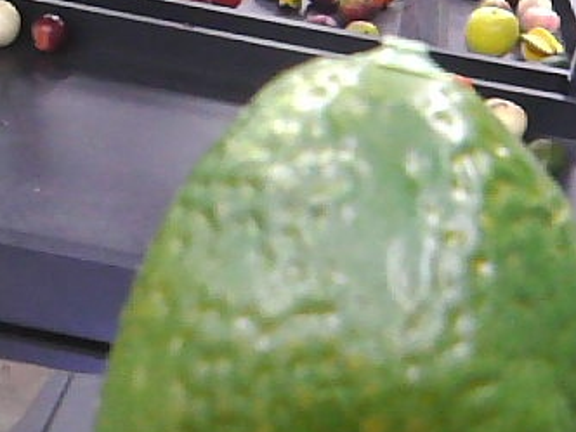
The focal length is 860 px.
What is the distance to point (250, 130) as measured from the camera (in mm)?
99

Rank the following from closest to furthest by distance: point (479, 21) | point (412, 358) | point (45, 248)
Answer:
point (412, 358) < point (45, 248) < point (479, 21)

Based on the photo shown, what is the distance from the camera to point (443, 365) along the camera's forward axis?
0.261 ft

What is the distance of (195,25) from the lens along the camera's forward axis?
158.9 cm

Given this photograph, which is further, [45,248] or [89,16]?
[89,16]

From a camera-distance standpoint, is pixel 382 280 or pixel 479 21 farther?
pixel 479 21

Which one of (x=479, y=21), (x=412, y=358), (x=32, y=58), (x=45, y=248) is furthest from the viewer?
(x=479, y=21)

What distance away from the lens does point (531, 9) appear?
1854 millimetres

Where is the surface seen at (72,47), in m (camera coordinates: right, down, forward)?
(-0.376, -0.295, 1.516)

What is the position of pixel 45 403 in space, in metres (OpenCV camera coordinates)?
(-0.029, 0.023, 0.107)

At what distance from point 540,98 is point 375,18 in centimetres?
53.3

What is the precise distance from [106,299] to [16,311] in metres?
0.108

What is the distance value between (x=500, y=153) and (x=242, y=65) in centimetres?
142.4

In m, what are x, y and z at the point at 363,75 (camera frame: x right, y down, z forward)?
(0.009, -0.017, 0.101)

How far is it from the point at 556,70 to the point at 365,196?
5.028 feet

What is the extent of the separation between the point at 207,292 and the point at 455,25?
74.25 inches

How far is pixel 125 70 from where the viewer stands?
1.468m

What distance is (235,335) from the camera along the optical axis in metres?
0.082

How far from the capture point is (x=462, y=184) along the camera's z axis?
0.293ft

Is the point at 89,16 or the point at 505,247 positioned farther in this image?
the point at 89,16

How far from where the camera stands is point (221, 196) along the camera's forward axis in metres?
0.093

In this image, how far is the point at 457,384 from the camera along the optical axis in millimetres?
80

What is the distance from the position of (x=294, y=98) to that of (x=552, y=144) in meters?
1.249
